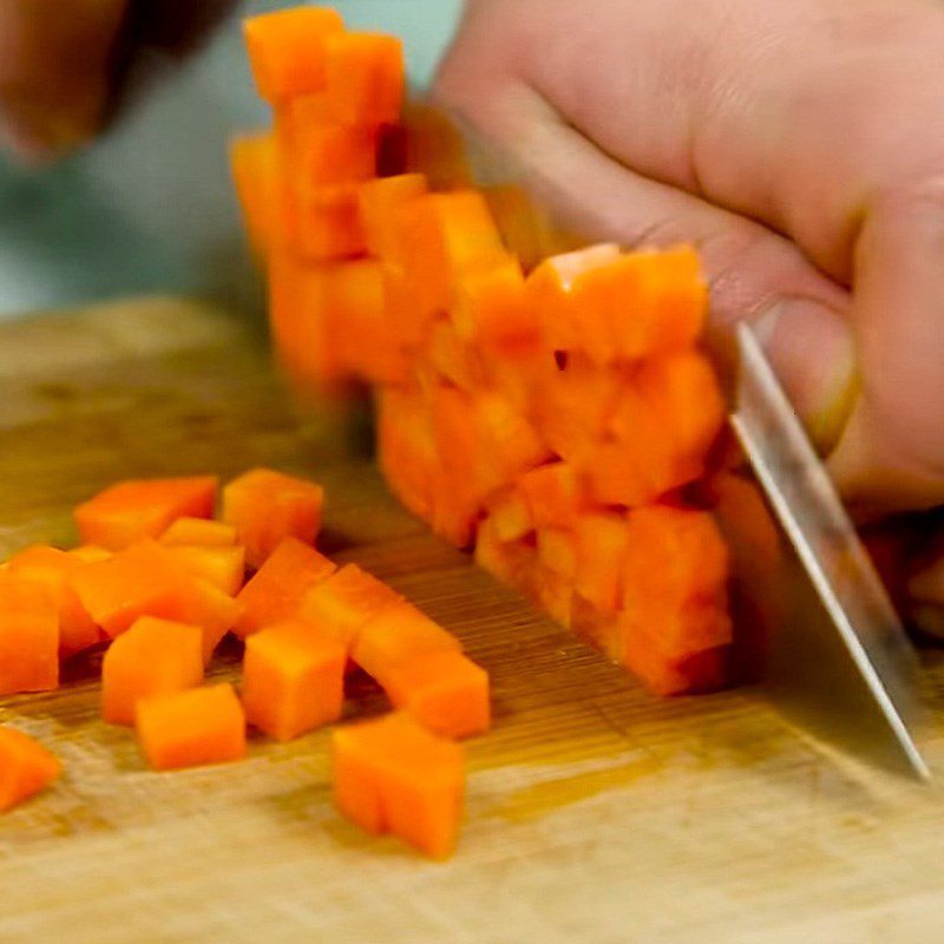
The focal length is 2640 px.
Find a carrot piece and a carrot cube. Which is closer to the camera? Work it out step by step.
Carrot piece: at (153, 594), depth ≈ 26.6 cm
Carrot cube: at (400, 781), depth ≈ 23.6 cm
Comparison: 23.6 < 26.6
Closer to the camera: carrot cube
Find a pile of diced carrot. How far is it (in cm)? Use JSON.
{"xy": [491, 356], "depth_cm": 27.2}
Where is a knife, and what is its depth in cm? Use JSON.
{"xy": [801, 512], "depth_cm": 25.1}
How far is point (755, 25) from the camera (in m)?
0.291
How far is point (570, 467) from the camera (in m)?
0.263
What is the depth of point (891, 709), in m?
0.248
